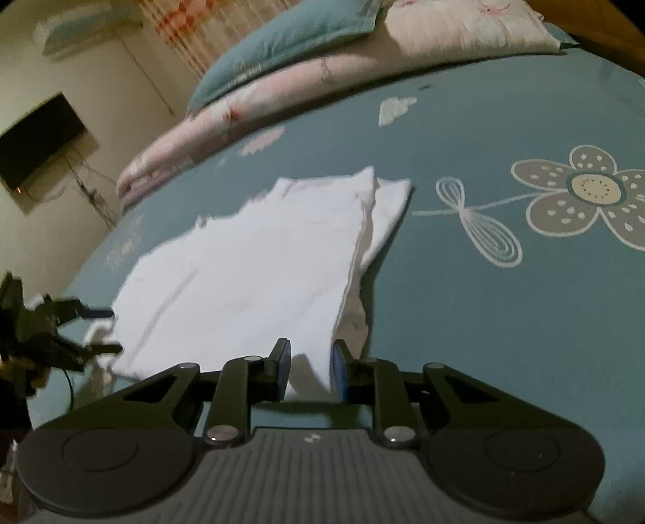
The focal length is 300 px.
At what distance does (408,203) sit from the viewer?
253 mm

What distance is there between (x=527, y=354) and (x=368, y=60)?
0.688m

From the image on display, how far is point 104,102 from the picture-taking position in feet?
5.290

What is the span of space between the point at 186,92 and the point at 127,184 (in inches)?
65.13

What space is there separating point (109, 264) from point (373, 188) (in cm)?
78.5

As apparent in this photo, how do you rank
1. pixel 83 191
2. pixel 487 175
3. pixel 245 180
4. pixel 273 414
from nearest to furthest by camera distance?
pixel 273 414 < pixel 487 175 < pixel 245 180 < pixel 83 191

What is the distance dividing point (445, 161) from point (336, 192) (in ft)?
0.395

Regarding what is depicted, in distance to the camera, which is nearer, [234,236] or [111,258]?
[234,236]

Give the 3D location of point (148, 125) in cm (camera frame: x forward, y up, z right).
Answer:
(199.2, 126.4, -136.9)

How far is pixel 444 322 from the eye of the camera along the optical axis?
6.40 inches

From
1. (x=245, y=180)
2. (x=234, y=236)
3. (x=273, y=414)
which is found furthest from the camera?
(x=245, y=180)

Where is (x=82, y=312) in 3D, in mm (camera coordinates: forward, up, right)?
(353, -52, -346)

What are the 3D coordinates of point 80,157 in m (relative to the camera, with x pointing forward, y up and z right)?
(1.498, 0.842, -1.622)

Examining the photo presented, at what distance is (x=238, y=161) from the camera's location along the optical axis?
0.674 meters

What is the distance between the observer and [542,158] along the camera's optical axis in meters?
0.204

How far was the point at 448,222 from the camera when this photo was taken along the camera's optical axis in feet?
0.701

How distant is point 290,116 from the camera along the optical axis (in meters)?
0.768

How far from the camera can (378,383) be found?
7.9 cm

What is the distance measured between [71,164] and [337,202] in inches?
85.09

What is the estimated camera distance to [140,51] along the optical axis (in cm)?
180.6

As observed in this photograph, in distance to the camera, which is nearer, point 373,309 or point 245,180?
point 373,309

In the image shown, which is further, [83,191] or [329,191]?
[83,191]

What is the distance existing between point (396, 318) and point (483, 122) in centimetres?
28.7
